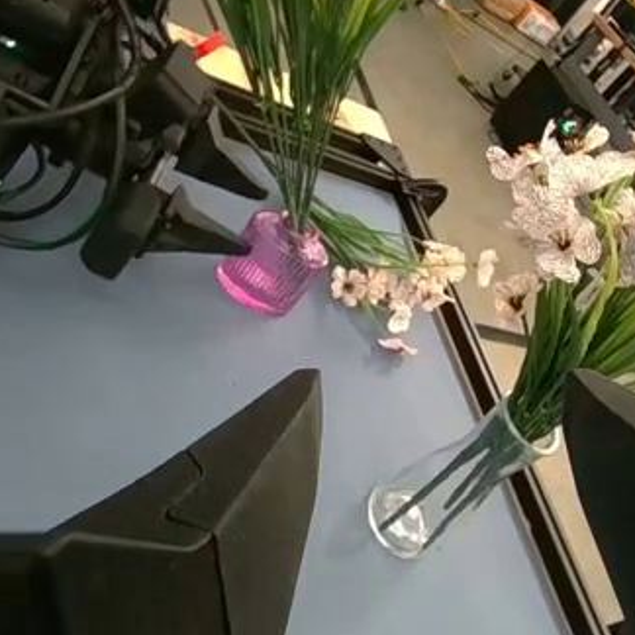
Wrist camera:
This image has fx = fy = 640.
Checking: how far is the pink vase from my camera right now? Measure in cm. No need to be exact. 50cm
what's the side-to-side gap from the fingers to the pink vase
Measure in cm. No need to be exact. 12cm to the left
